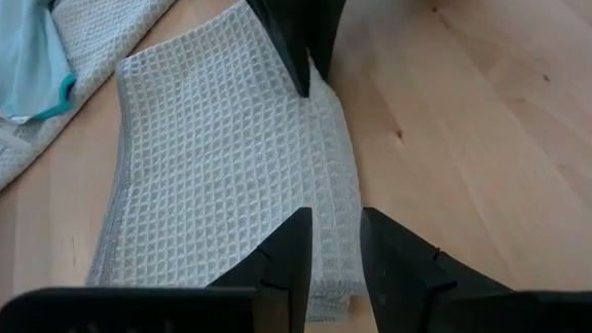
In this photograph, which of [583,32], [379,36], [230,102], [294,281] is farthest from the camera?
[230,102]

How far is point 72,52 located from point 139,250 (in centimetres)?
24.3

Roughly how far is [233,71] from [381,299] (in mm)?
189

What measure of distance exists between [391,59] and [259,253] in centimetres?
15.2

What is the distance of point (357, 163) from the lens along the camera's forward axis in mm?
177

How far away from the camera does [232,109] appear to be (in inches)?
8.75

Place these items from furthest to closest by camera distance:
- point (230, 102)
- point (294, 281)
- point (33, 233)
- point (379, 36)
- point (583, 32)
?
point (33, 233) > point (230, 102) > point (379, 36) > point (583, 32) > point (294, 281)

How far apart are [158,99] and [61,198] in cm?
12.9

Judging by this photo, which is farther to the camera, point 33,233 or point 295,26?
point 33,233

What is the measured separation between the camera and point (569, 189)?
0.435 feet

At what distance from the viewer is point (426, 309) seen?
63 mm

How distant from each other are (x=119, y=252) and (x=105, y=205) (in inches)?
2.29

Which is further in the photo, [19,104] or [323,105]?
[19,104]

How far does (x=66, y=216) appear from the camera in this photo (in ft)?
0.912

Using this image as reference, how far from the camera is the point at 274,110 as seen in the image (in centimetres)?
20.6

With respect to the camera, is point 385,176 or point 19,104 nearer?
point 385,176

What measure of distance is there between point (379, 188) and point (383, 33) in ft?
0.306

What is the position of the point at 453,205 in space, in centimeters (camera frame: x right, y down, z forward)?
(7.3, 1.8, 15.0)

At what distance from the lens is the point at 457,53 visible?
0.559 feet

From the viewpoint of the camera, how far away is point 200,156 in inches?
8.73

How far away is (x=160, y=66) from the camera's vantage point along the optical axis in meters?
0.259

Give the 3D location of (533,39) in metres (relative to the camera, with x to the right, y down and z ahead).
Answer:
(0.115, -0.061, 0.156)

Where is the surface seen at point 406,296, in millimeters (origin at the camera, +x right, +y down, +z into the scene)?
(24, 28, 71)
